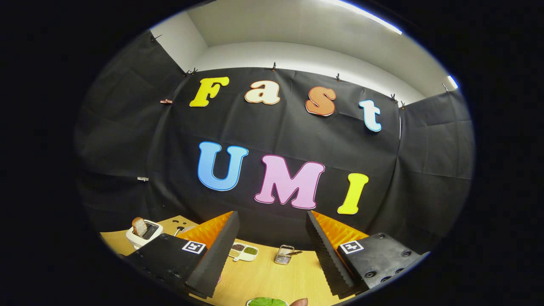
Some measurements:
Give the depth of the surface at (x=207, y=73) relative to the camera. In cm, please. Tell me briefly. Roughly 90.6cm from the viewpoint.
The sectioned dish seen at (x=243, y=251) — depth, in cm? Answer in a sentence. That's 55.7cm.
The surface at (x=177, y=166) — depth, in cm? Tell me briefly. Close to 81.3cm.
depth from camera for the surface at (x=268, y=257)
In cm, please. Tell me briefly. Close to 54.7cm.
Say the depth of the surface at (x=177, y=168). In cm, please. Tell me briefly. 81.2cm from the camera.
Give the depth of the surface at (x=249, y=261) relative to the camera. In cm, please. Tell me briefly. 48.5cm.
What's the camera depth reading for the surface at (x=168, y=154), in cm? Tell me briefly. Depth: 83.3cm.
